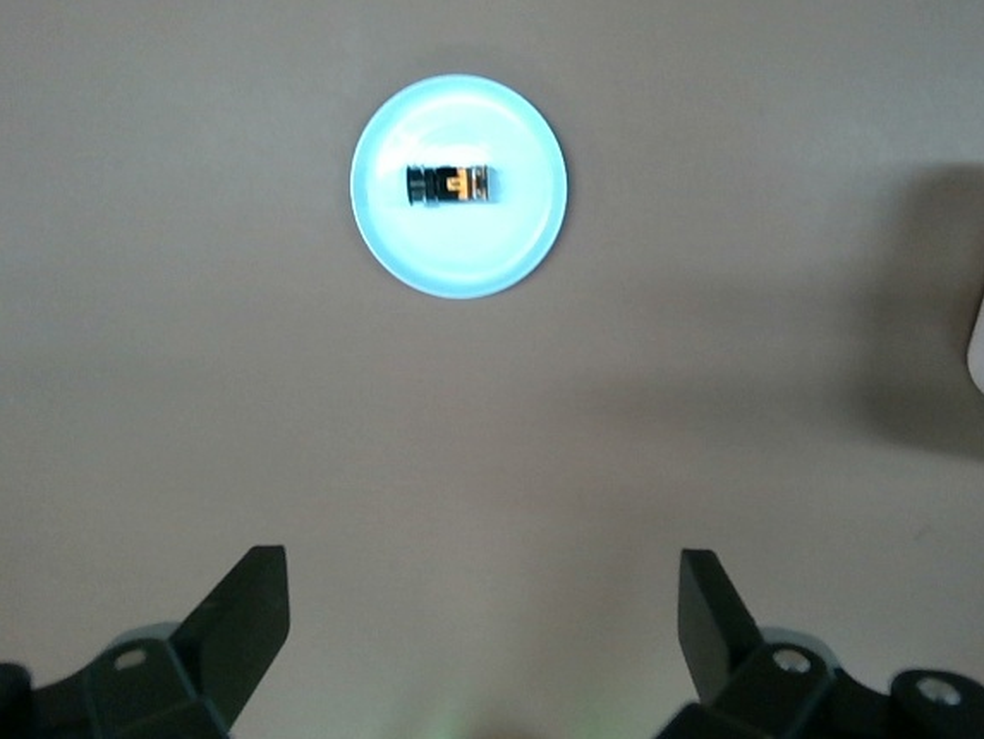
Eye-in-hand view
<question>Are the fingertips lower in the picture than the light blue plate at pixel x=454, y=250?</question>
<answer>yes</answer>
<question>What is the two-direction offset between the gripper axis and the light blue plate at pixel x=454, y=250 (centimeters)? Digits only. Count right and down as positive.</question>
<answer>(-5.3, -9.8)</answer>
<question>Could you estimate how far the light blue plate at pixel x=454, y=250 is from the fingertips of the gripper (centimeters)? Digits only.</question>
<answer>44.7</answer>
